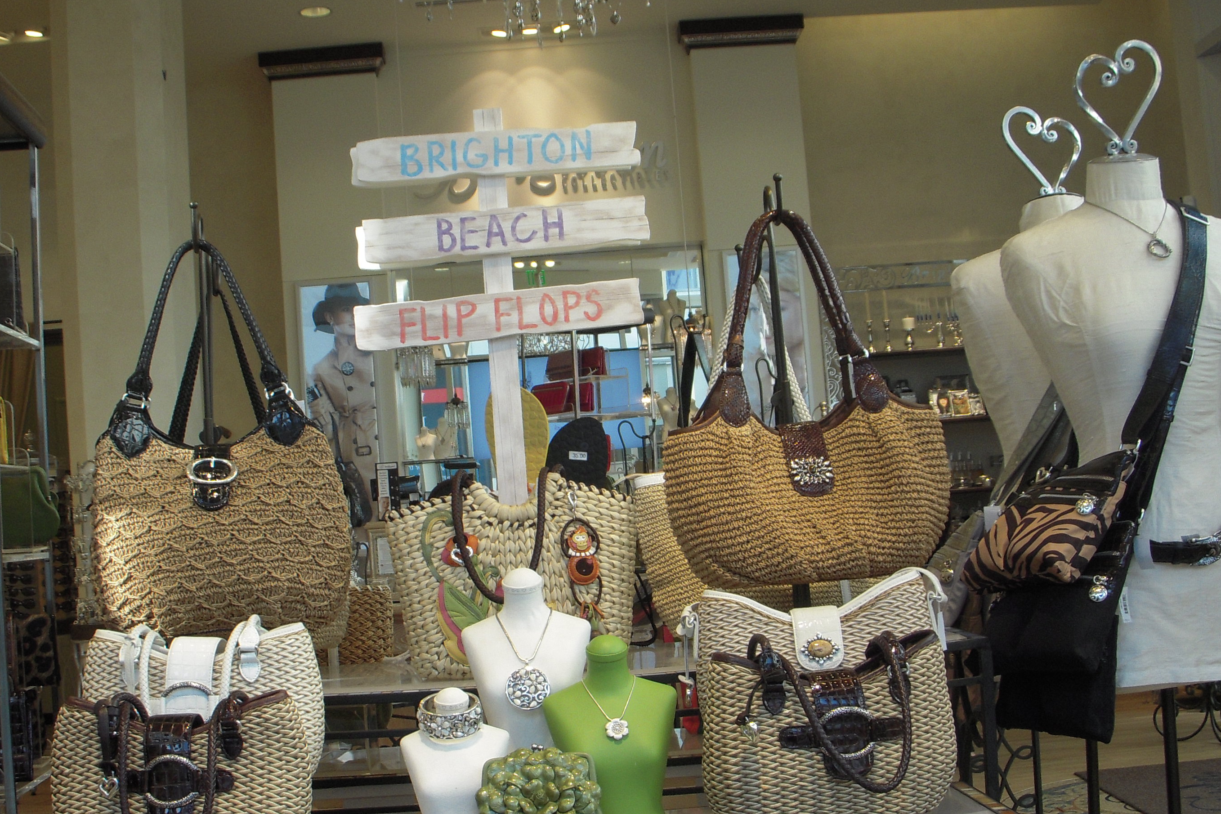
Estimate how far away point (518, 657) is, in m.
2.230
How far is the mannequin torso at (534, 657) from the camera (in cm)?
228.0
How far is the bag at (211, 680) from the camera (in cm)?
227.0
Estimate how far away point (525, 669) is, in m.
2.230
